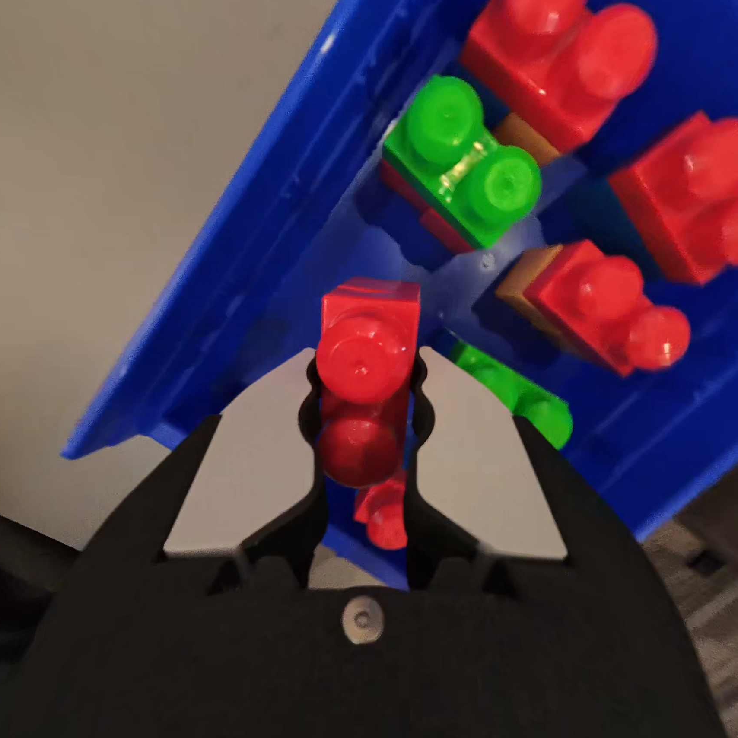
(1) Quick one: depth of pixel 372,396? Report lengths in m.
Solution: 0.101 metres.
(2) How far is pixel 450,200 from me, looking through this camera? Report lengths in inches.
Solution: 6.0 inches.
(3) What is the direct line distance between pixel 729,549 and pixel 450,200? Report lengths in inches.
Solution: 50.9 inches.
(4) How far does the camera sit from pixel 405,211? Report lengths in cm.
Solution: 20.5 centimetres.
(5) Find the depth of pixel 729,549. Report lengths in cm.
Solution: 89.7 centimetres.
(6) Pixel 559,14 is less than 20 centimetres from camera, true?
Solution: Yes.
